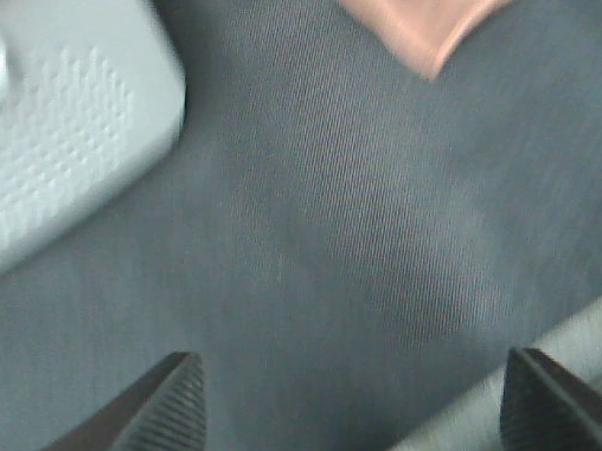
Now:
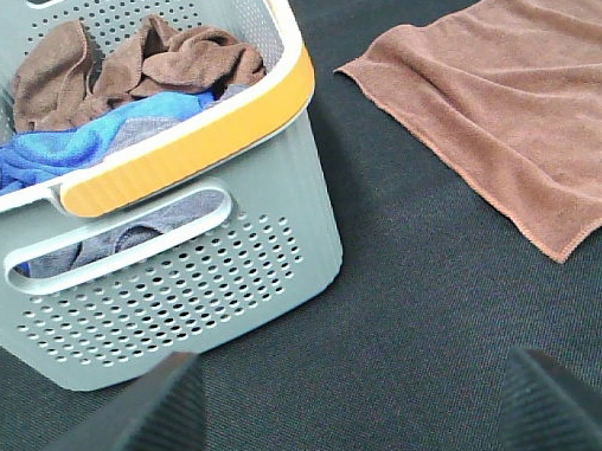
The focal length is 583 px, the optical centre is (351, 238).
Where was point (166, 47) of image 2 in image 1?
out of view
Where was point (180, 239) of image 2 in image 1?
out of view
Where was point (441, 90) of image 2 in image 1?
out of view
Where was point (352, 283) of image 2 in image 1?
[210, 120]
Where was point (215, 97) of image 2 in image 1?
out of view
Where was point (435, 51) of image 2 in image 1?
out of view
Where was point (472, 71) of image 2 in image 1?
out of view
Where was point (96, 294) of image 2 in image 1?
out of view
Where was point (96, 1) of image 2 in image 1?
out of view
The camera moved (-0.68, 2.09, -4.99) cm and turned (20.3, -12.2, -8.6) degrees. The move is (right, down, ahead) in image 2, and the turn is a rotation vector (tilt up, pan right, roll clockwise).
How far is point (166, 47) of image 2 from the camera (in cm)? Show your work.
In image 1: out of view, so can't triangulate
Depth ≈ 57.6 cm
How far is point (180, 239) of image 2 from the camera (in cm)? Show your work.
In image 1: out of view, so can't triangulate
Depth ≈ 33.4 cm
